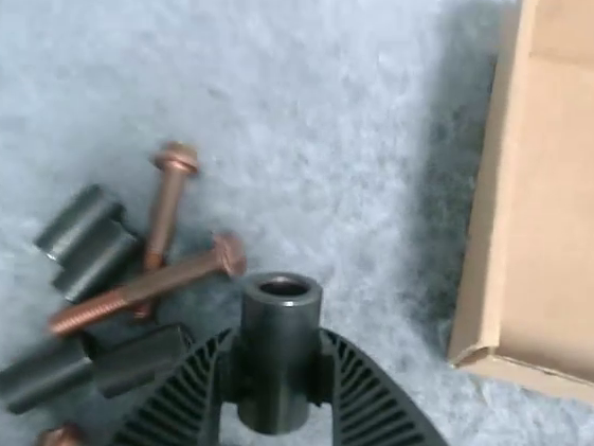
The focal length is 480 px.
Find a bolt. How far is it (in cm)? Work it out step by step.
Pixel: (225, 256)
Edges: (52, 315), (242, 250)
Span in the image = √((242 - 52)² + (315 - 250)²) = 201 px
True span ≈ 7.2 cm
Distance from the camera = focal length · true span / span in the image = 480 · 7.2 / 201 = 17.2 cm
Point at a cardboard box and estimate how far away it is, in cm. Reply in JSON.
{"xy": [542, 317], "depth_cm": 18.0}
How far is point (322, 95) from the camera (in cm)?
21.9
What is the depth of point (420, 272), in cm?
18.8
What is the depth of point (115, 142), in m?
0.22
